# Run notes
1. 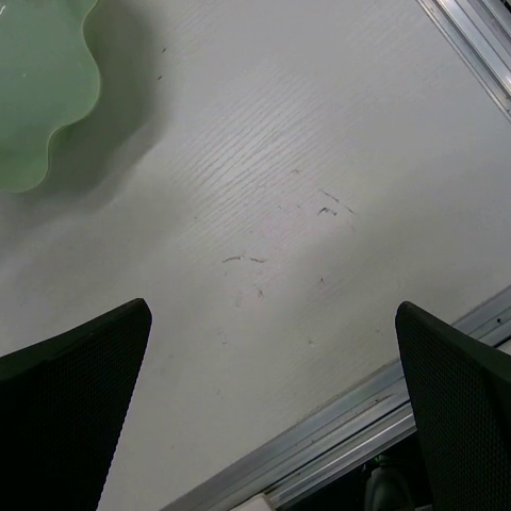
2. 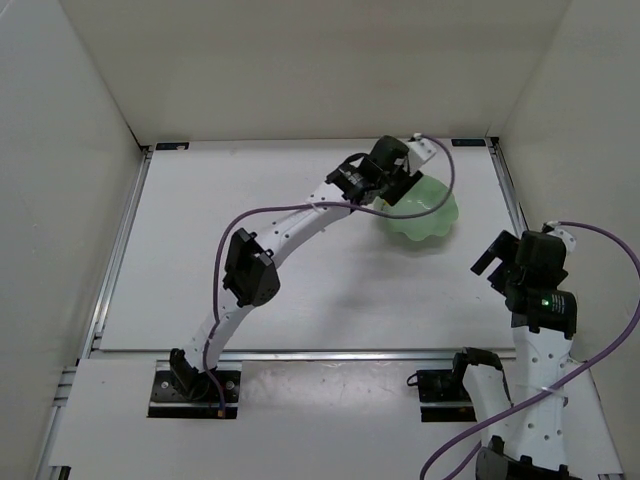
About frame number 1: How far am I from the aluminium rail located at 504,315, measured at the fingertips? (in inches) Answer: 9.6 inches away.
